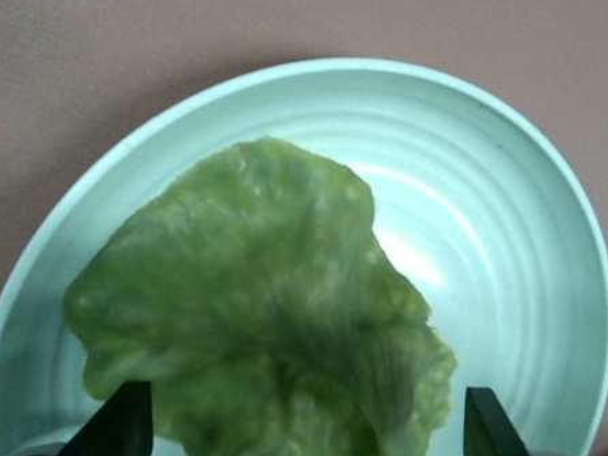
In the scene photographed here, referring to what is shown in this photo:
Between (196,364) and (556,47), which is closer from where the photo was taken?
(196,364)

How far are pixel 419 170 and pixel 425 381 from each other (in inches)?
2.62

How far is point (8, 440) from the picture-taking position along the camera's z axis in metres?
0.139

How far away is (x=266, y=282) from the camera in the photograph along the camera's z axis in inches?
5.84

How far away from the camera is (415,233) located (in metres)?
0.181

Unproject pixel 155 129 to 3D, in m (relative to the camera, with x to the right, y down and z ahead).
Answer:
(-0.035, -0.023, 0.127)

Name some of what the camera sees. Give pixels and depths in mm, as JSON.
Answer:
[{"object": "mint plate", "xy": [516, 233], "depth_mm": 185}, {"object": "lettuce", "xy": [256, 330], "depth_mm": 151}]

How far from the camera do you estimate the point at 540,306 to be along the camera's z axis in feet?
0.634

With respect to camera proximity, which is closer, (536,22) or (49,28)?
(49,28)

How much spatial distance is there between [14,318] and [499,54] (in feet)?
0.554

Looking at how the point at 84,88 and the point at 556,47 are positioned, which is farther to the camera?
the point at 556,47

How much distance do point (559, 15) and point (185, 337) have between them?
171 millimetres

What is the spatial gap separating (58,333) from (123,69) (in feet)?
0.242

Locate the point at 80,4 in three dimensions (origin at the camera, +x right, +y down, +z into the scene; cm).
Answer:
(-6.0, -6.0, 14.4)

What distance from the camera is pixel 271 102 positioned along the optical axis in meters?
0.143

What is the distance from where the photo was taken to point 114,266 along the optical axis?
0.145 meters

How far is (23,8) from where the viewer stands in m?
0.141

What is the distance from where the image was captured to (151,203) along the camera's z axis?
5.81 inches
